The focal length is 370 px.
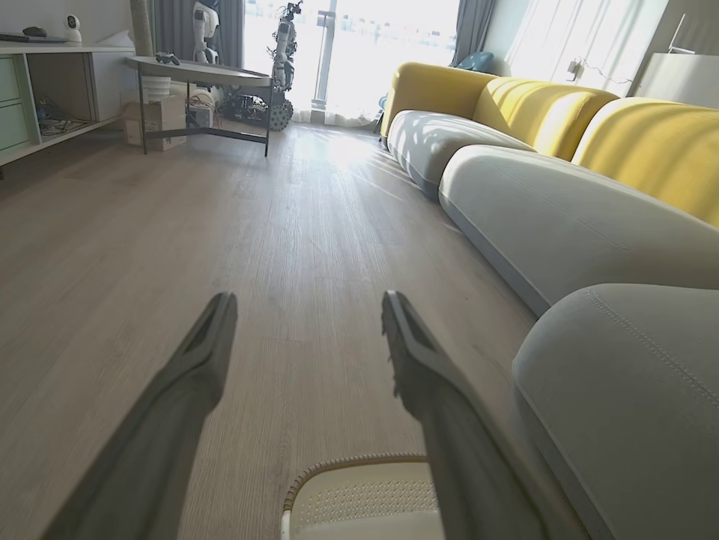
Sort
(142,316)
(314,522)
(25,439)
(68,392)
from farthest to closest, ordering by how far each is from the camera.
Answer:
1. (142,316)
2. (68,392)
3. (25,439)
4. (314,522)

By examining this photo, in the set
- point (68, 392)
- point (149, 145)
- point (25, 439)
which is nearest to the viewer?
point (25, 439)

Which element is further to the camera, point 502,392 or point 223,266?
point 223,266

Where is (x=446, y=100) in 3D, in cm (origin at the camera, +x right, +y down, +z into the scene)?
(65.6, -129.0, 283.4)

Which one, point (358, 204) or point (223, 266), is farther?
point (358, 204)

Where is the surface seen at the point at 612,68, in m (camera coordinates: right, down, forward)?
(1.366, -1.091, 2.059)

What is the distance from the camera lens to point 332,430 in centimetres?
69.8

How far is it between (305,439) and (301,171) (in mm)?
1717

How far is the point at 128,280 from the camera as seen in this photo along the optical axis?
37.86 inches

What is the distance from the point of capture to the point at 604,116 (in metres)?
1.698

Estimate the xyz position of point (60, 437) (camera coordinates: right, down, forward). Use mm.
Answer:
(-505, 286, 567)

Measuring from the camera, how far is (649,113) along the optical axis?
150.9 centimetres

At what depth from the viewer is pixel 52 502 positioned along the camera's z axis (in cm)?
48.5

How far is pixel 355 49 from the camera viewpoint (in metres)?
3.504

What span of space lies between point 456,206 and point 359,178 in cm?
74.2

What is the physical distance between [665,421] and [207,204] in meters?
1.501

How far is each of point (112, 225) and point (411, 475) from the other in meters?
1.237

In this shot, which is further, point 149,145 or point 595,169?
point 149,145

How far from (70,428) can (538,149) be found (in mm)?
2255

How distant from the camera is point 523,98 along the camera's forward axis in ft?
7.459

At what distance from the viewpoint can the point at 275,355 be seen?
0.834 m

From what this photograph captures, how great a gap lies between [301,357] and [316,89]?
343.4 cm

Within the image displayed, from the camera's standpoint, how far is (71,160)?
1657 mm
